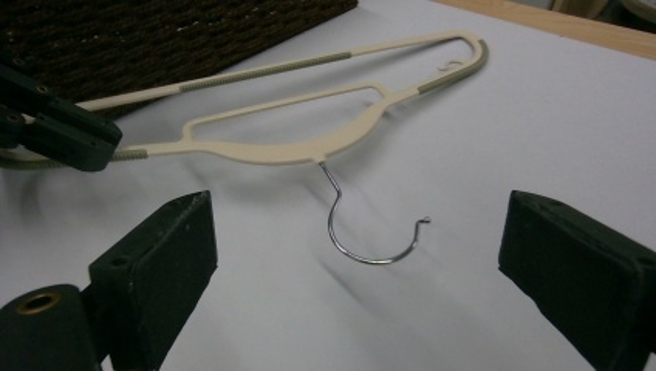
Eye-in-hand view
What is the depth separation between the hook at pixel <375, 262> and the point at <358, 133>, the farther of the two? Approximately 6.4 cm
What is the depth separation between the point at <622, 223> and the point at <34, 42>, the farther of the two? Approximately 5.9 cm
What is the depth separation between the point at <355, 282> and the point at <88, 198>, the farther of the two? Approximately 6.3 cm
